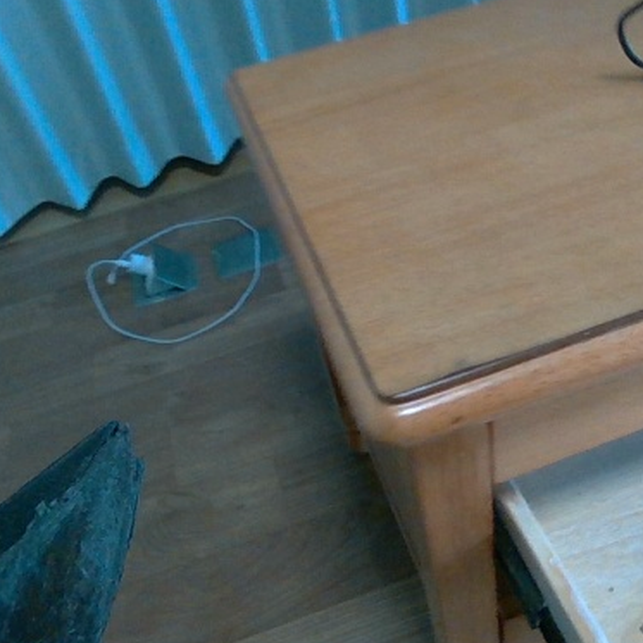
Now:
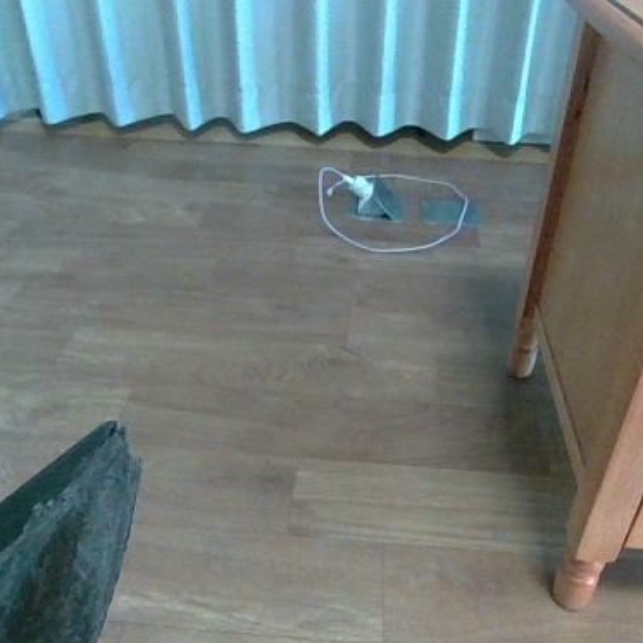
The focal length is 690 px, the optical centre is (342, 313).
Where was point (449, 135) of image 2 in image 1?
[216, 157]
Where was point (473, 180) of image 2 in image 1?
[257, 199]
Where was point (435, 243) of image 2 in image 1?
[238, 304]
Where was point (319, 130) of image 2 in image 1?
[78, 203]
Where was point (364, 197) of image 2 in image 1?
[148, 274]
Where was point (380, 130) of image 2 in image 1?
[143, 178]
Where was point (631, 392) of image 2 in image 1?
[441, 620]
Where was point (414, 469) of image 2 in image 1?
[286, 625]
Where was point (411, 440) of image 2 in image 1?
[273, 586]
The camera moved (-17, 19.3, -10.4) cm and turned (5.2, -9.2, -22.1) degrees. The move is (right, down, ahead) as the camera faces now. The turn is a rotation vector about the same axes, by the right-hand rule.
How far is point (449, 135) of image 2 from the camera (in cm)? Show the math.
Same point in image 1: (216, 157)
Lens distortion: small
Without the rotation = (216, 157) rotated by (-5.2, 9.2, 22.1) degrees = (381, 208)
Shift in y = 208 - 135 = 73 px
Pixels from centre = 208 - 313 = -105 px
Depth = (focal length * move down - pixels from centre * move ahead) / shift = (690 * 19.3 - (-105) * (-10.4)) / 73 = (13317 - 1092) / 73 = 12225 / 73 = 167.5 cm
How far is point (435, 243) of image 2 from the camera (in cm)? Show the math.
Same point in image 1: (238, 304)
Lens distortion: small
Without the rotation = (238, 304) rotated by (-5.2, 9.2, 22.1) degrees = (346, 348)
Shift in y = 348 - 243 = 105 px
Pixels from centre = 348 - 313 = 35 px
Depth = (focal length * move down - pixels from centre * move ahead) / shift = (690 * 19.3 - 35 * (-10.4)) / 105 = (13317 - (-364)) / 105 = 13681 / 105 = 130.3 cm
